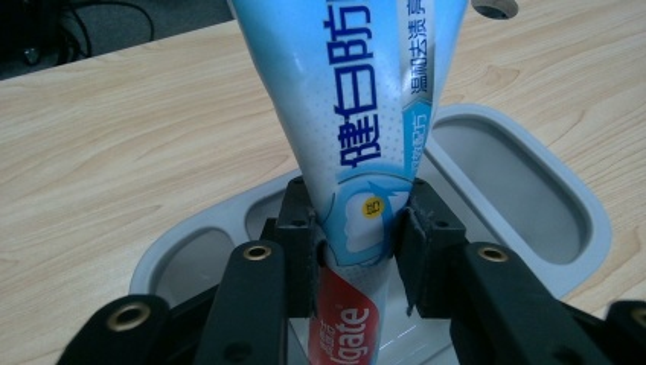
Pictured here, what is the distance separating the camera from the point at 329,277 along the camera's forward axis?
0.295ft

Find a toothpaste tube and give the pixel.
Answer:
(358, 130)

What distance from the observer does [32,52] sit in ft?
3.673

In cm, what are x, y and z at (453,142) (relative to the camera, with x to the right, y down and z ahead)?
(5.5, -1.7, 14.1)

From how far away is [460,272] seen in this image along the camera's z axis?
0.069m

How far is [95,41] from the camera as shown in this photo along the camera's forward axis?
1223 mm

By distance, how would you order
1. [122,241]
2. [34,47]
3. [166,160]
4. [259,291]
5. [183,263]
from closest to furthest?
1. [259,291]
2. [183,263]
3. [122,241]
4. [166,160]
5. [34,47]

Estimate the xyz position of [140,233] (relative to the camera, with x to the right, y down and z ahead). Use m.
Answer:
(-0.124, 0.034, 0.224)

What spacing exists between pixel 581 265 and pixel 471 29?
0.299 metres

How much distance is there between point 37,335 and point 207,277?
172 mm

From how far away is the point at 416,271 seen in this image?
0.261 ft

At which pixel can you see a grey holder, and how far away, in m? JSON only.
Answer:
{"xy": [564, 189], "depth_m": 0.118}

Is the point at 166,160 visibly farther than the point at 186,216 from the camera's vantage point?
Yes

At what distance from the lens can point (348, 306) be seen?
0.300 ft

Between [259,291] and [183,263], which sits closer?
[259,291]

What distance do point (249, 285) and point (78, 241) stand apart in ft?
0.722

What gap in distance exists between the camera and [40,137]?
10.19 inches

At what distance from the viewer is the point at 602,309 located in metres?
0.204

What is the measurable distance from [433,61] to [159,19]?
5.004 feet
